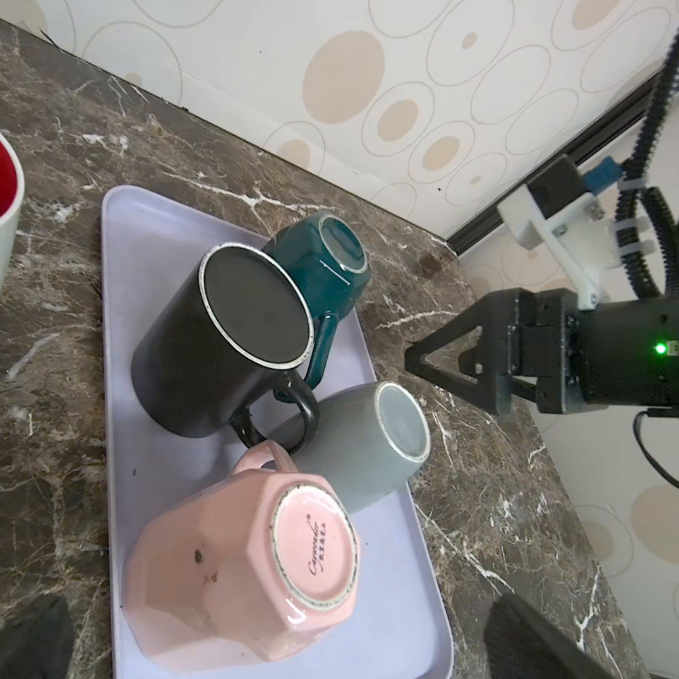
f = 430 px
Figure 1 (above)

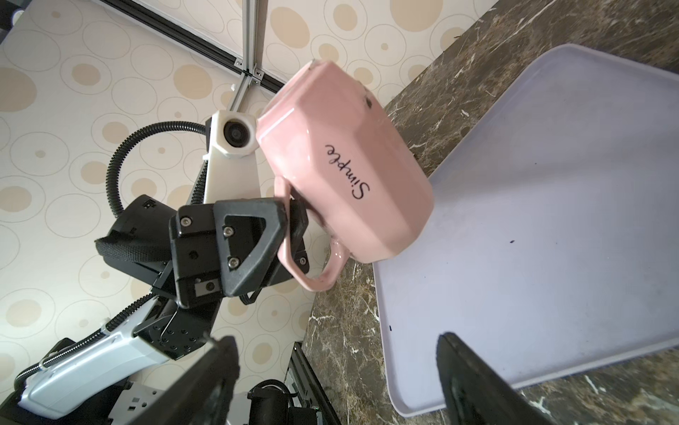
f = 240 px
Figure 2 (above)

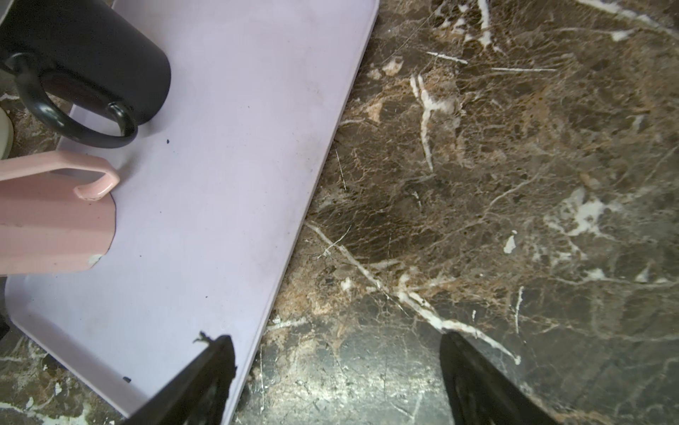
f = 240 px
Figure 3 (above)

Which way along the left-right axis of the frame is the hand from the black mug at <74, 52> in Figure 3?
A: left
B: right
B
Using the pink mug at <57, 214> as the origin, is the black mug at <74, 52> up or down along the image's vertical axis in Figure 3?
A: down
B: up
B
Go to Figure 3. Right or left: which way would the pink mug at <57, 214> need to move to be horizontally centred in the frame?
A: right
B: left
A
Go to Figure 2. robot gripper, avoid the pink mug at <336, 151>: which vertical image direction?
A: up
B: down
B
